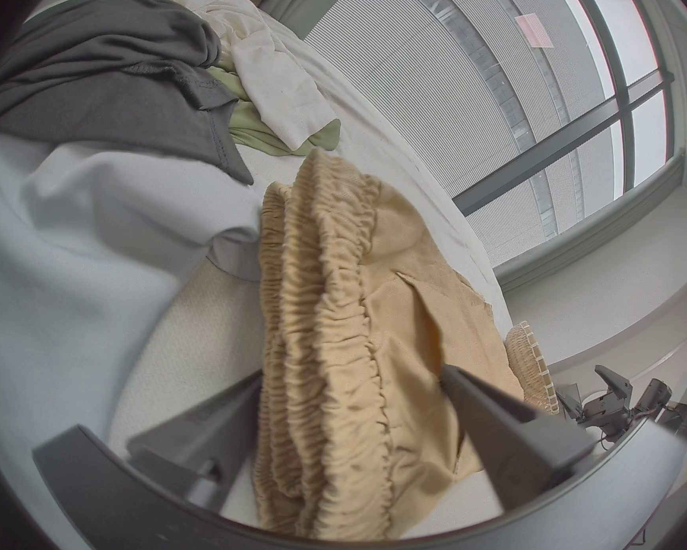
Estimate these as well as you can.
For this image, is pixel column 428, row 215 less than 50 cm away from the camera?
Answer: yes
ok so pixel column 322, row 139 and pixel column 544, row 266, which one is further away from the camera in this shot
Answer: pixel column 544, row 266
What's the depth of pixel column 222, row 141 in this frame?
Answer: 8.4 cm
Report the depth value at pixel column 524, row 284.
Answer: 146.7 cm
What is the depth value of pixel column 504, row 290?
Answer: 156.8 cm
